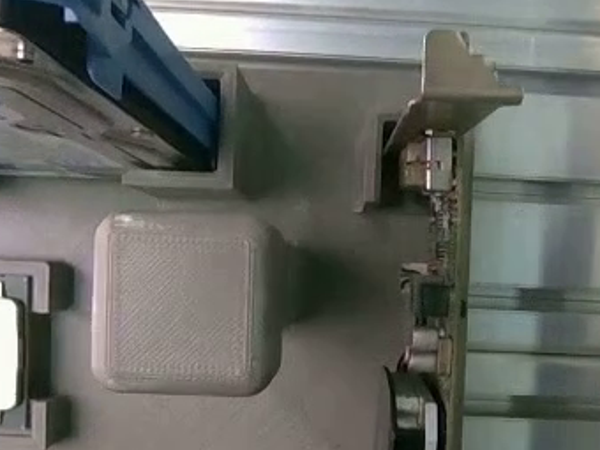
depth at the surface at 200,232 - 11.0 centimetres.
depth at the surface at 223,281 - 10.9 centimetres.
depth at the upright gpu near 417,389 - 17.7 centimetres.
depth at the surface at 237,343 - 10.8 centimetres.
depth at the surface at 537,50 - 25.3 centimetres.
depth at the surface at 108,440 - 24.8 centimetres.
